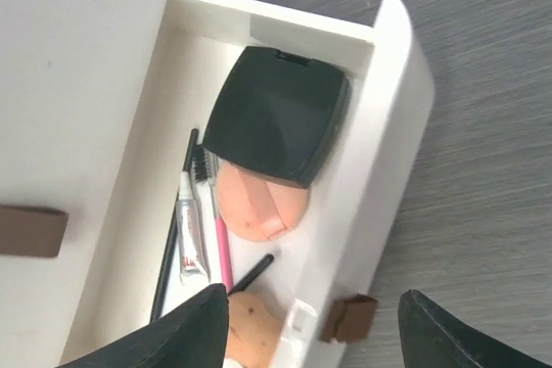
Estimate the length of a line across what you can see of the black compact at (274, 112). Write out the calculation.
True size ≈ 6.8 cm
Edge pixels: (220, 91), (336, 136)
Size in the image = √((336 - 220)² + (136 - 91)²) = 124 px
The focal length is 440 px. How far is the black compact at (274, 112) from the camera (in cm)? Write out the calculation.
Distance from the camera = focal length × true size / size in the image = 440 × 6.8 / 124 = 24.1 cm
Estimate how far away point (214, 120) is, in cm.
23.8
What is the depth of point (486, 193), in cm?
29.3
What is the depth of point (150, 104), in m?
0.275
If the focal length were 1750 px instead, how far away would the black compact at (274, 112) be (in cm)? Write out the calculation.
Distance from the camera = focal length × true size / size in the image = 1750 × 6.8 / 124 = 96.0 cm
